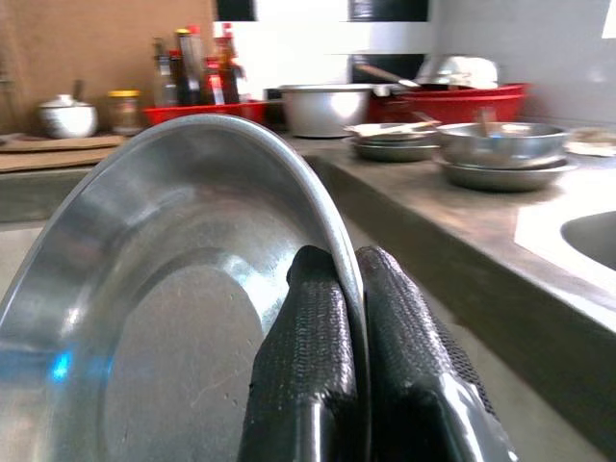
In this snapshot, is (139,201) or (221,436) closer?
(221,436)

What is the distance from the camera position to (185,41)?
1.000m

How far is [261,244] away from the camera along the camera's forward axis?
0.464 feet

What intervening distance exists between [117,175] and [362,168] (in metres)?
0.498

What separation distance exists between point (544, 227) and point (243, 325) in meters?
0.328

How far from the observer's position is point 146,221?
0.171 meters

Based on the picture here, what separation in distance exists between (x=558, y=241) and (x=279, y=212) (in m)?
0.289

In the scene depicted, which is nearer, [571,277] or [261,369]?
[261,369]

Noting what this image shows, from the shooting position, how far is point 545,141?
41.8 centimetres

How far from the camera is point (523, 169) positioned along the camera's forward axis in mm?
436

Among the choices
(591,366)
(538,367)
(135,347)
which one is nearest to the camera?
(135,347)

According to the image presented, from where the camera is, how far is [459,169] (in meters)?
0.475

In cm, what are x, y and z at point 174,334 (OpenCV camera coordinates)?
(-5.0, 4.2, 14.8)

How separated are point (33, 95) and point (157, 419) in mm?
1274

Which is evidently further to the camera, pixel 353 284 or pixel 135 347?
pixel 135 347

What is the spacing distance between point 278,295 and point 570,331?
208 millimetres

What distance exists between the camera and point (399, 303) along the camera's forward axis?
0.069 metres

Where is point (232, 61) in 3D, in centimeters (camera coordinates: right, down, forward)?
(-19.6, -42.5, 101.7)

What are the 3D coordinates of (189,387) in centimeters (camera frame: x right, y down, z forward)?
(-4.0, 5.5, 13.3)

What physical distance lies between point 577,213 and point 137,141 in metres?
0.416

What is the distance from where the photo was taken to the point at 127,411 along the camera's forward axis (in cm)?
14.5

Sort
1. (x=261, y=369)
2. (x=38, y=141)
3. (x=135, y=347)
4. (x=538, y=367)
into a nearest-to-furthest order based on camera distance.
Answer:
(x=261, y=369) < (x=135, y=347) < (x=538, y=367) < (x=38, y=141)

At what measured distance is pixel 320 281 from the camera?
7.5 cm
